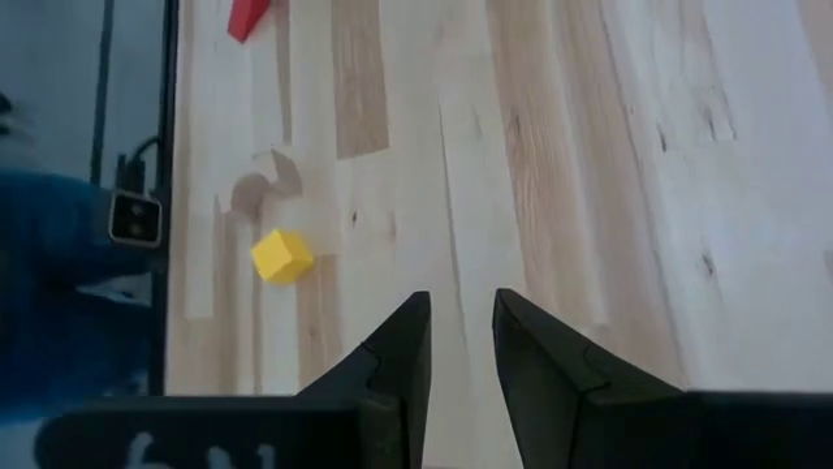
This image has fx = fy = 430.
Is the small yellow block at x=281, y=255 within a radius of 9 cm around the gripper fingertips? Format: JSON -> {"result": false}
